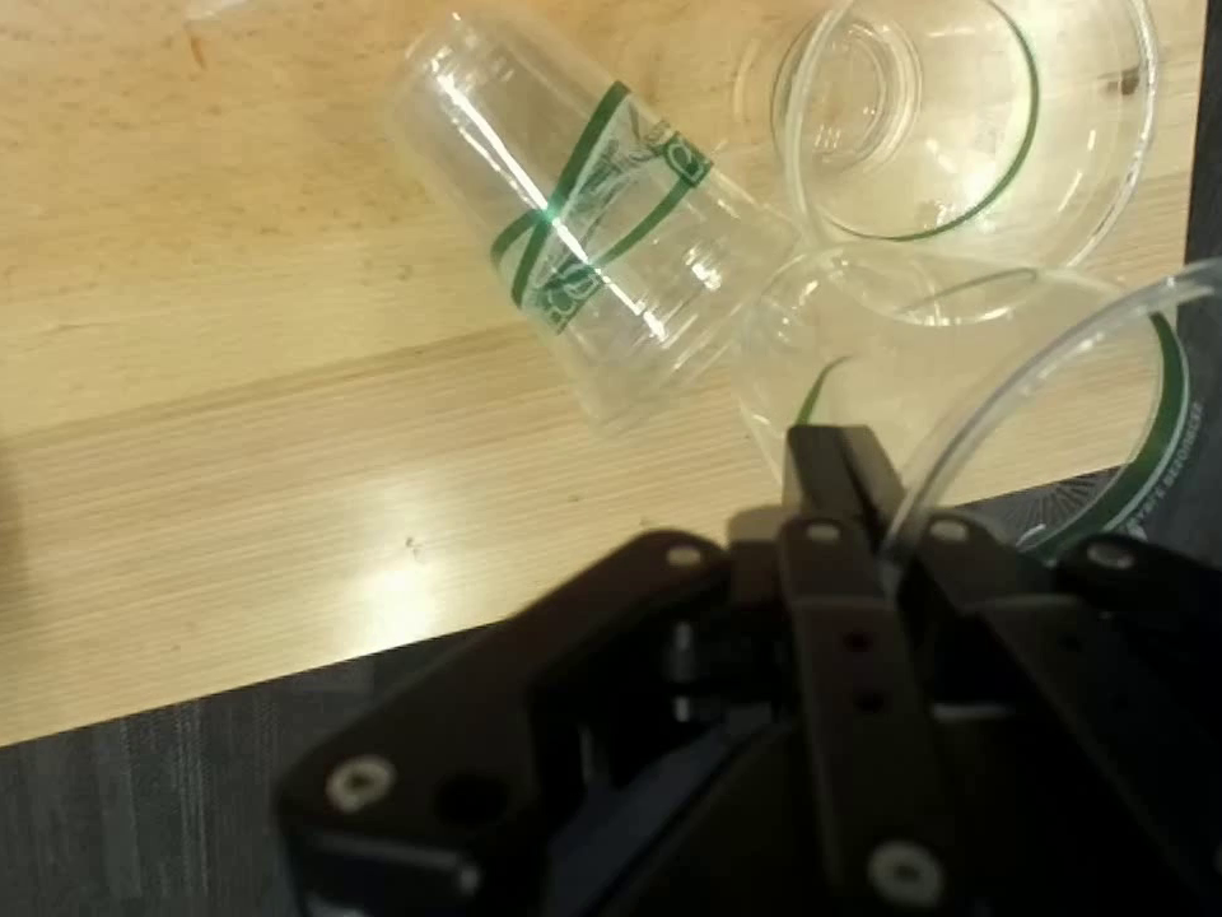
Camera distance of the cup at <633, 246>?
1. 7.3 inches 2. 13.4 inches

2

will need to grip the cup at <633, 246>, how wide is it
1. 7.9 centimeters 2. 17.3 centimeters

1

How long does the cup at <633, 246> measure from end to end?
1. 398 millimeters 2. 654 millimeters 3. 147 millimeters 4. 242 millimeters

3

